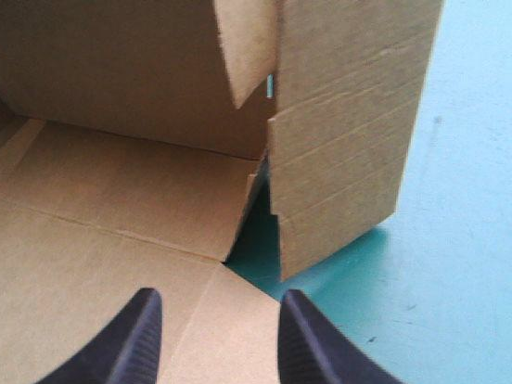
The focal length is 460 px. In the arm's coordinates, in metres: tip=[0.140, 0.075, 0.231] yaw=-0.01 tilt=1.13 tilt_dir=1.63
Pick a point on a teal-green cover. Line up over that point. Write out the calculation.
Teal-green cover: pixel (456, 233)
Spot straight below the gripper: below the picture
Offset right in the picture ≈ 0.142 m
Offset up in the picture ≈ 0.139 m
Picture right, in the arm's axes = (cos(yaw), sin(yaw)) = (cos(-0.01), sin(-0.01)) = (1.000, -0.010)
Picture up, in the arm's axes = (-sin(yaw), cos(yaw)) = (0.010, 1.000)
Move = offset right × picture right + offset up × picture up = 0.142 × (1.000, -0.010) + 0.139 × (0.010, 1.000) = (0.143, 0.138) m
Target = tip + move = (0.140, 0.075) + (0.143, 0.138) = (0.283, 0.213) m
Distance to move = √(0.143² + 0.138²) = 0.199 m
Lined up already (within 0.02 m)? 0.199 ≥ 0.02, so no
